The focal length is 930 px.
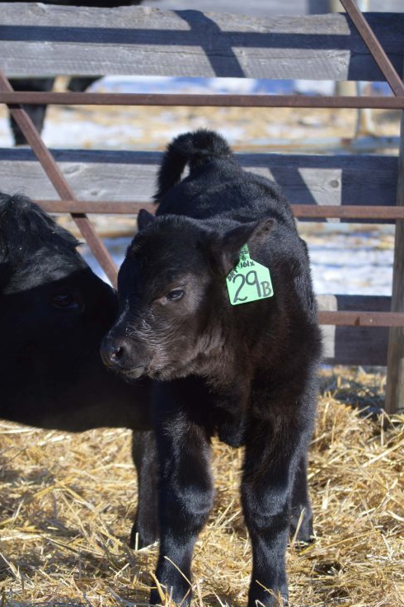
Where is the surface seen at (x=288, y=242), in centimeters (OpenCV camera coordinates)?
(31, -22, 335)

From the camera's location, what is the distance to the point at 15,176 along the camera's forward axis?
16.3ft

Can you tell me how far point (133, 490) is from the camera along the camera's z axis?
4.32m

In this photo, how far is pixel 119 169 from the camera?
16.4ft

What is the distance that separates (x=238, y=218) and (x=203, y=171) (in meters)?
0.69

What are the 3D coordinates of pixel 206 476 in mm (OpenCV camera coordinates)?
(15, 570, 3059)

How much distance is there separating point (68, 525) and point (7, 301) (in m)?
1.11

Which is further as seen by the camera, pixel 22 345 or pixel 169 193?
pixel 169 193

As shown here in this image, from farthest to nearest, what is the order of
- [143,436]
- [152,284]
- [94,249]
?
1. [94,249]
2. [143,436]
3. [152,284]

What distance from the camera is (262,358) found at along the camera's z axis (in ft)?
9.99

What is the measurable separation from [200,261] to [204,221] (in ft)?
0.81

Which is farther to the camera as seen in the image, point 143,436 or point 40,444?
point 40,444

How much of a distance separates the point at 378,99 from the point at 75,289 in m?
1.93

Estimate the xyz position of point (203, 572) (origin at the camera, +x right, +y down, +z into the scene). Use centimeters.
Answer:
(0, 98, 335)

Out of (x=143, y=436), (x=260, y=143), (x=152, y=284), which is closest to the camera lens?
(x=152, y=284)

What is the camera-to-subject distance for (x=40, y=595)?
9.94 feet

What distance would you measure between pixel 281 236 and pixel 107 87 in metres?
14.8

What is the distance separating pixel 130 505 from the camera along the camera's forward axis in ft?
13.5

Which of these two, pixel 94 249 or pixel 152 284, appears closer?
pixel 152 284

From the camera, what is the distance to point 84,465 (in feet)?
15.0

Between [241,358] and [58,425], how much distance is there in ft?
2.44

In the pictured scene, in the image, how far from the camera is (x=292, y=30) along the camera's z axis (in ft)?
15.5

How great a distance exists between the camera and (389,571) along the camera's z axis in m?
3.35
